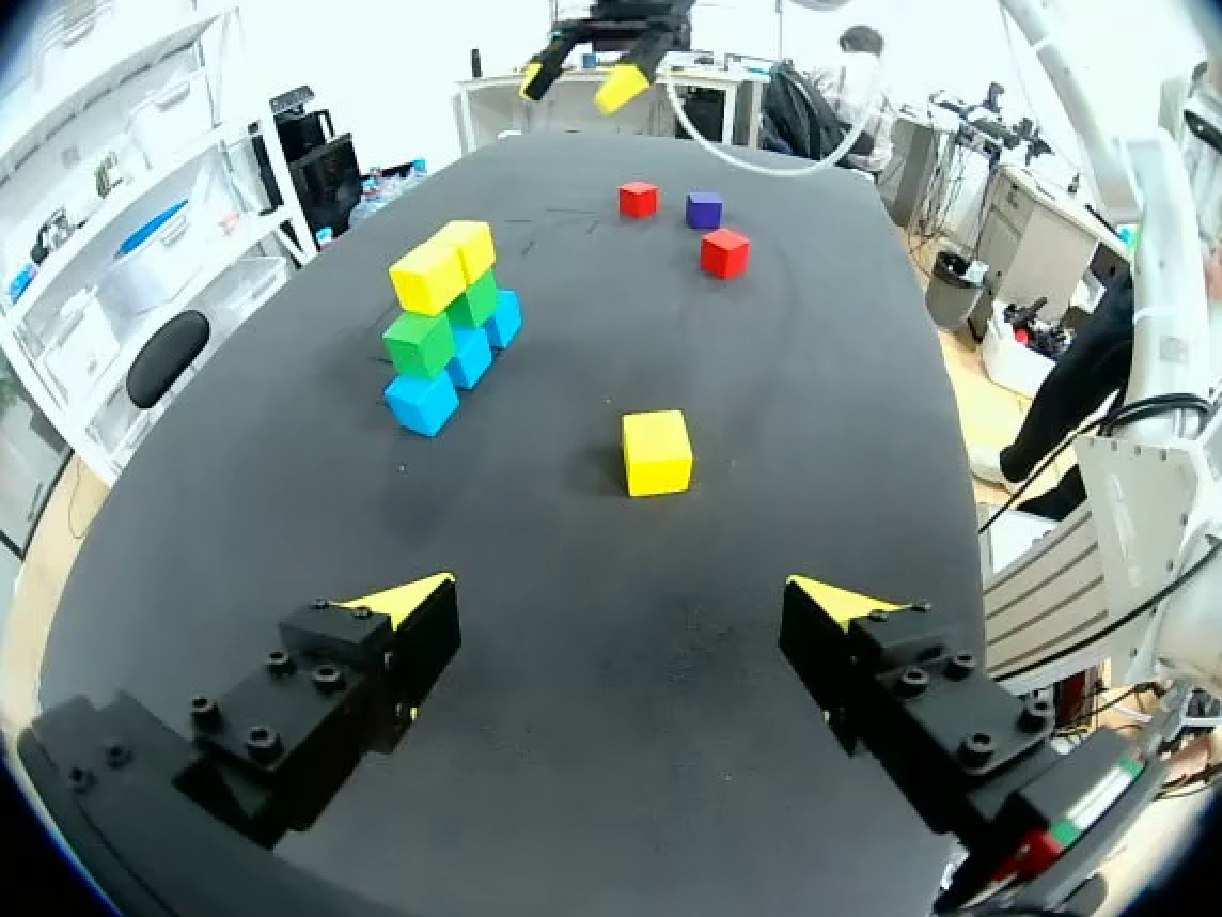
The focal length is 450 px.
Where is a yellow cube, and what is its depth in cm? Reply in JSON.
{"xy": [656, 449], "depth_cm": 21.1}
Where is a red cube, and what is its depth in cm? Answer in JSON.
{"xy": [723, 246], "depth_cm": 34.2}
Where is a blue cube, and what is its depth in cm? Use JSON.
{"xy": [419, 402], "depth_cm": 23.8}
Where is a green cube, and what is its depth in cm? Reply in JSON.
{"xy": [419, 343], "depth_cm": 22.7}
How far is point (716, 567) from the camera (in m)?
0.201
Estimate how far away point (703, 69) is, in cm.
194.0
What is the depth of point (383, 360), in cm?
30.8
